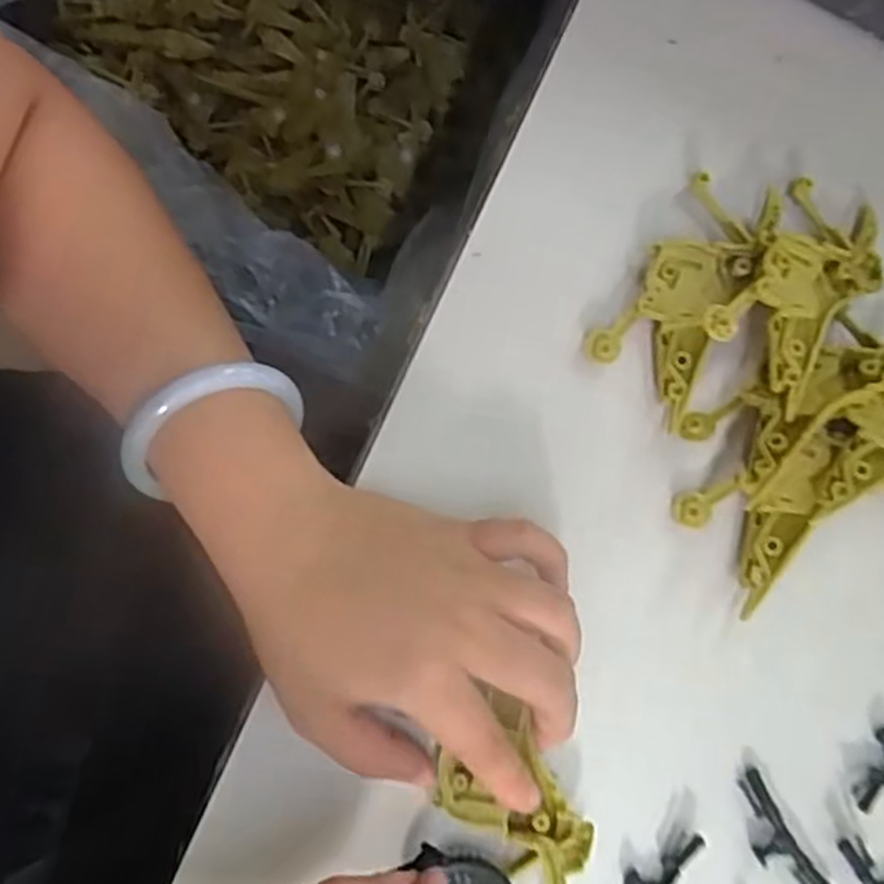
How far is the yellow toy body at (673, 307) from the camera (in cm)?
33.2
